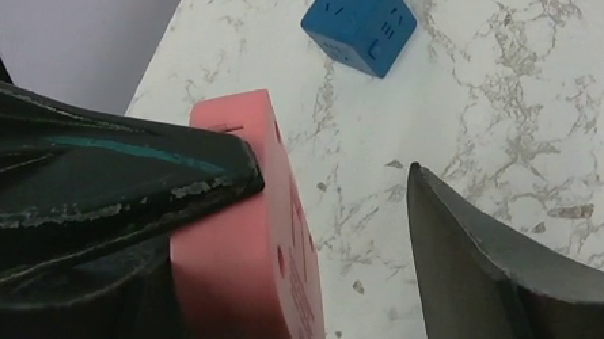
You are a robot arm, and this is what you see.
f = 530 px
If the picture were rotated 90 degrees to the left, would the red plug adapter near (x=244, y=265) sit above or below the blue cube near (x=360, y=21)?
below
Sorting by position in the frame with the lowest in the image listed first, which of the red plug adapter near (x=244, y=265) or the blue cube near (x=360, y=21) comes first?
the red plug adapter
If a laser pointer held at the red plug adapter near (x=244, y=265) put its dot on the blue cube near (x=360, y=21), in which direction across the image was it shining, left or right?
right
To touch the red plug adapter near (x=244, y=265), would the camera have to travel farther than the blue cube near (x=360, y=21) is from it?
no
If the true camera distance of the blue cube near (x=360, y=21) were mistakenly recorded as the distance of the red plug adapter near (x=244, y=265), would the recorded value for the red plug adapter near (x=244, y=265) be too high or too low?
too high
